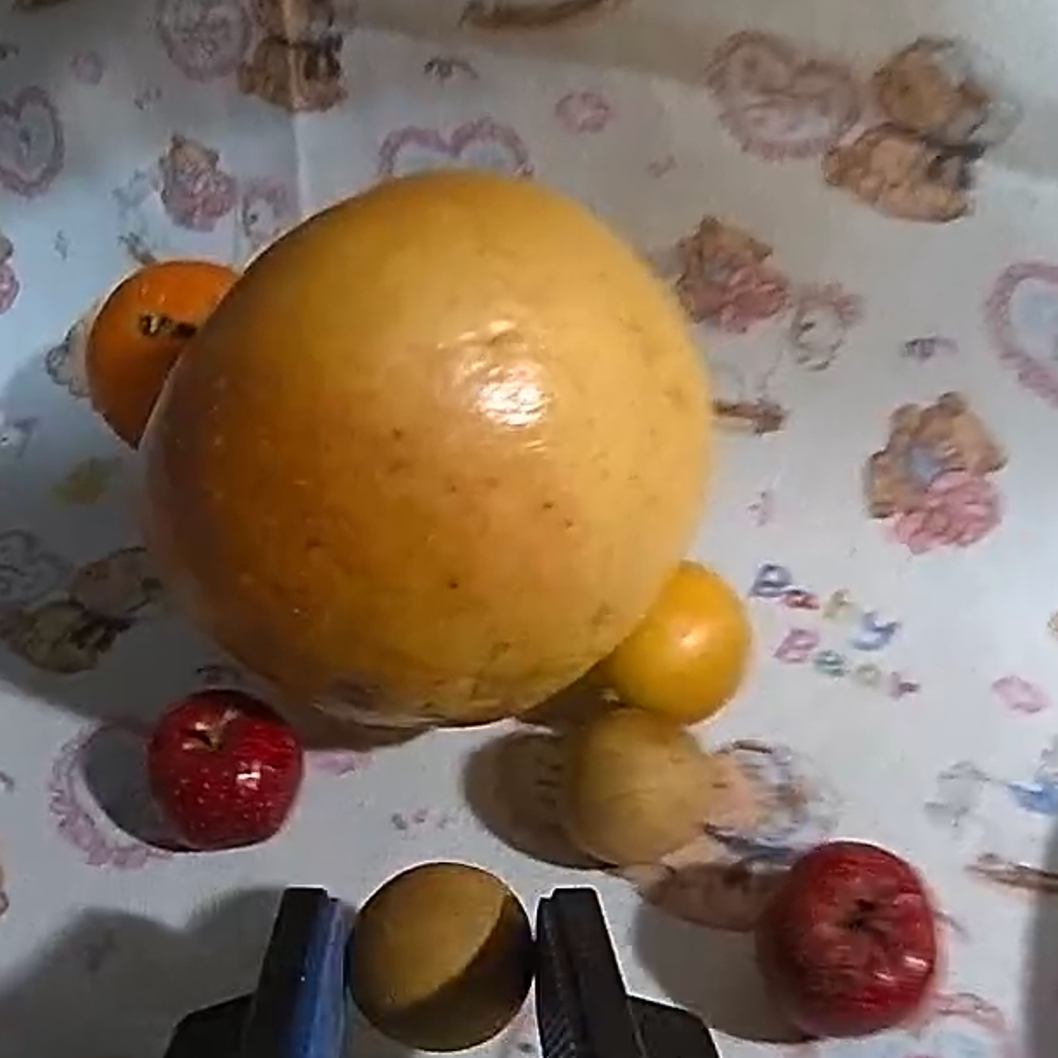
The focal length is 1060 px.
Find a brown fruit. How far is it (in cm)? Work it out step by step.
Location: (442, 949)
Endpoints: (438, 863), (438, 1051)
Size in pixels = 1051 − 863 = 188 px
Actual size ≈ 2.3 cm
Distance = focal length × actual size ÷ size in pixels = 1060 × 2.3 ÷ 188 = 13.0 cm
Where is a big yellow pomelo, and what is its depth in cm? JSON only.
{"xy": [423, 466], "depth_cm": 12.6}
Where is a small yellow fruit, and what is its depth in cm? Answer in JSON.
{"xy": [683, 660], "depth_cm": 16.5}
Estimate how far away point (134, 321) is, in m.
0.221
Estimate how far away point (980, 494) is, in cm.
20.2
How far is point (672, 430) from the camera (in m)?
0.144
